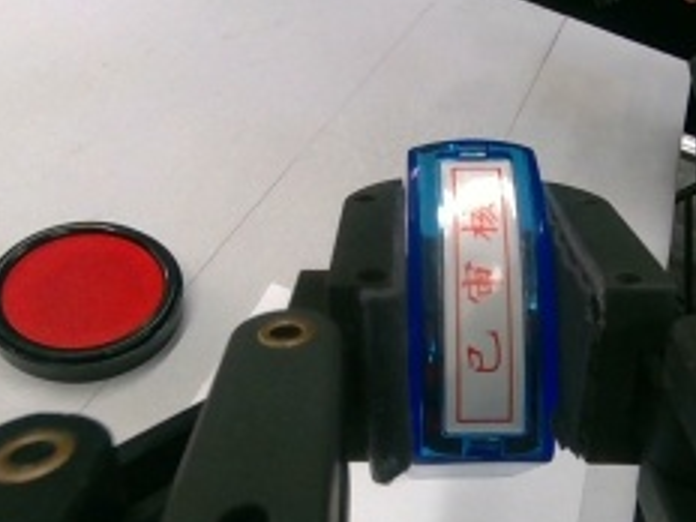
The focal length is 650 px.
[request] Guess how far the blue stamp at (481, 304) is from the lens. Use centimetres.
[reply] About 9.9 centimetres.
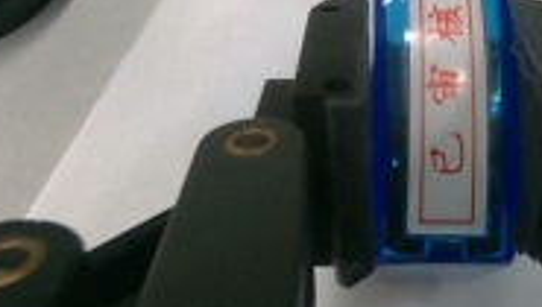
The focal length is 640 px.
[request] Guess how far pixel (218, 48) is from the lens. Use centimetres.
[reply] About 14.4 centimetres.
